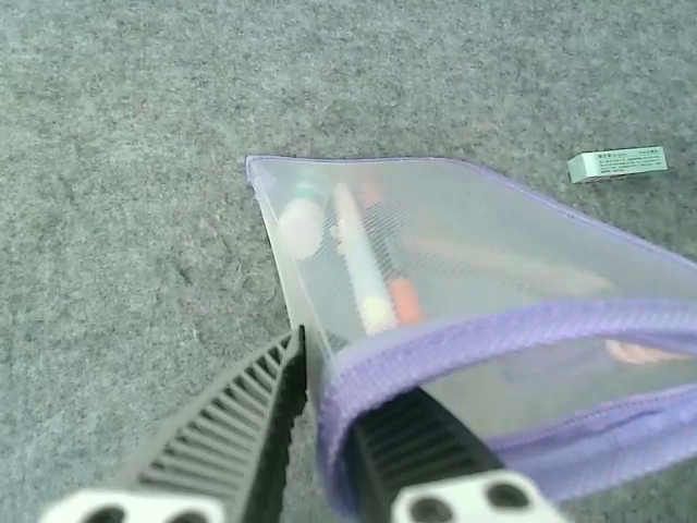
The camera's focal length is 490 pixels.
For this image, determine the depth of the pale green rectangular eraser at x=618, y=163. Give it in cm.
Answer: 31
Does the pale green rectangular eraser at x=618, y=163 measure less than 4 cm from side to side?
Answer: Yes.
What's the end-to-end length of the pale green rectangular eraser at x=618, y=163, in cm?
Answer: 6
